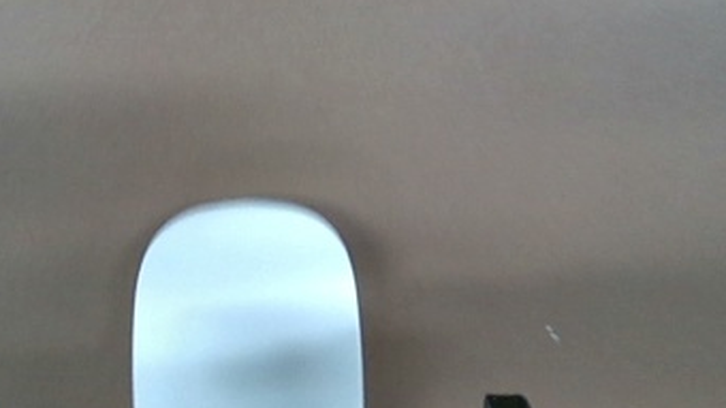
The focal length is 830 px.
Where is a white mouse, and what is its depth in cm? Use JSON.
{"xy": [248, 357], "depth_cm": 20.7}
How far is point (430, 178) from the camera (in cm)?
21.7
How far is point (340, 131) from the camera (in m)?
0.216
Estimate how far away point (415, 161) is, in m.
0.217
